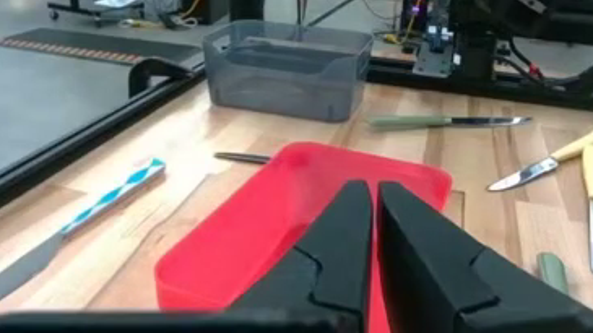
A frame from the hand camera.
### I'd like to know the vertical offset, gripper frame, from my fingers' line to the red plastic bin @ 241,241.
down 14.7 cm

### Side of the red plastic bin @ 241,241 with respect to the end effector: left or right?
left

